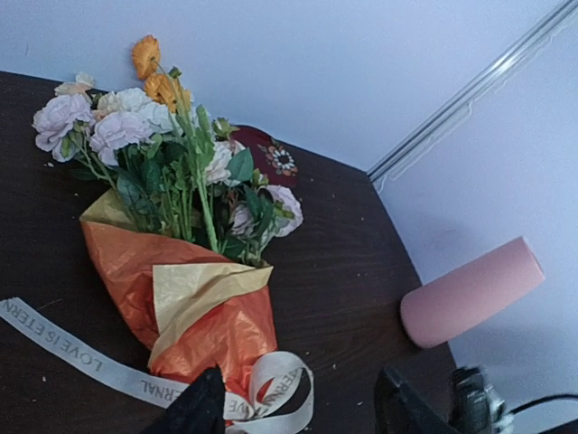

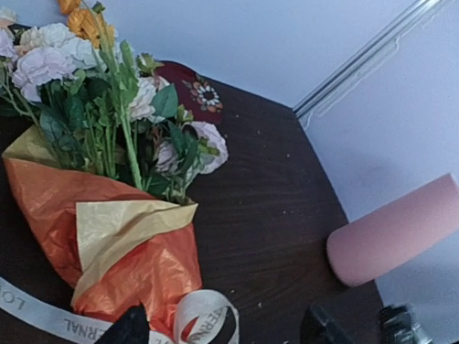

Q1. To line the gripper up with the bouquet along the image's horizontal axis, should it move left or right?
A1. left

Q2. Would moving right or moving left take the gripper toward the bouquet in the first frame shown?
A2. left

